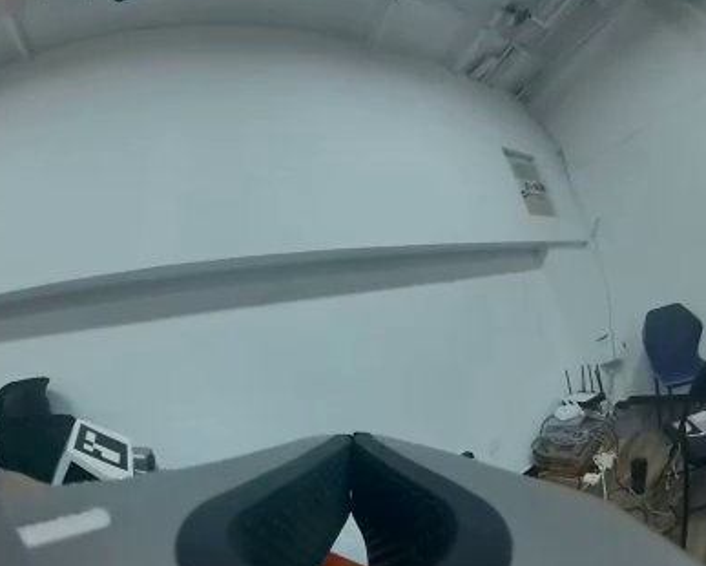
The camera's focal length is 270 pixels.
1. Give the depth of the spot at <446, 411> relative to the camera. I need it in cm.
About 118.9 cm.
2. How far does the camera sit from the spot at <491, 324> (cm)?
About 142.8 cm.
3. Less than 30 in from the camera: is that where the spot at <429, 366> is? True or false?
False.
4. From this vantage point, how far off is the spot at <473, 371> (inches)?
About 51.3 in.
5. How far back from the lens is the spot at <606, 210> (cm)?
About 170.5 cm.
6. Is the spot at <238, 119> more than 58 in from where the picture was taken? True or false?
False.
